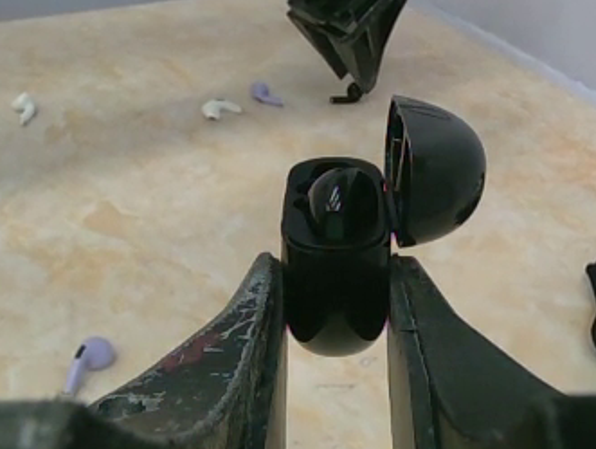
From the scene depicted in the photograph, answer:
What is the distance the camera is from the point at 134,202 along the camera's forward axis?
471mm

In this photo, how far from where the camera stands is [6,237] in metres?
0.44

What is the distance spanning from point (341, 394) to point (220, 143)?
0.24 metres

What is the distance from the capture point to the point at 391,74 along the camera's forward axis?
66.3 cm

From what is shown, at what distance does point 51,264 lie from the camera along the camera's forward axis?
421mm

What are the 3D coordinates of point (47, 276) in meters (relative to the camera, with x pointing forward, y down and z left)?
(0.412, 0.028, 0.139)

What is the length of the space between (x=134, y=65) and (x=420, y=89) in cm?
25.8

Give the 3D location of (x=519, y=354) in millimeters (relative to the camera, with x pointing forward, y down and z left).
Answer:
(391, 73, -125)

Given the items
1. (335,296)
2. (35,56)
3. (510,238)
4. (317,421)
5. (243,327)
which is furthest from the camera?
(35,56)

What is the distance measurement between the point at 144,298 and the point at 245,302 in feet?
0.97

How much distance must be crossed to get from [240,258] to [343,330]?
0.31 meters

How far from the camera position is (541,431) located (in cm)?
3.9

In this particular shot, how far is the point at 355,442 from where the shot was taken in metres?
0.34

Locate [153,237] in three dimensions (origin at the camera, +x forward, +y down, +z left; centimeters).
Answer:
(44.6, 0.7, 8.7)

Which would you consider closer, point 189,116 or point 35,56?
point 189,116

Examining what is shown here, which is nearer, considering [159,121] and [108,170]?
[108,170]

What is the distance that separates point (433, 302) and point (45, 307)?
0.32 metres

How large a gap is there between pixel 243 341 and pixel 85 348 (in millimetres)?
288

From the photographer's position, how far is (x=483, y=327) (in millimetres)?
406

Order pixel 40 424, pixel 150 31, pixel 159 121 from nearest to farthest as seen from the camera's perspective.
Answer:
pixel 40 424
pixel 159 121
pixel 150 31

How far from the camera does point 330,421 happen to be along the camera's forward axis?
1.141 ft

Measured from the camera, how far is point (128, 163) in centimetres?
50.6
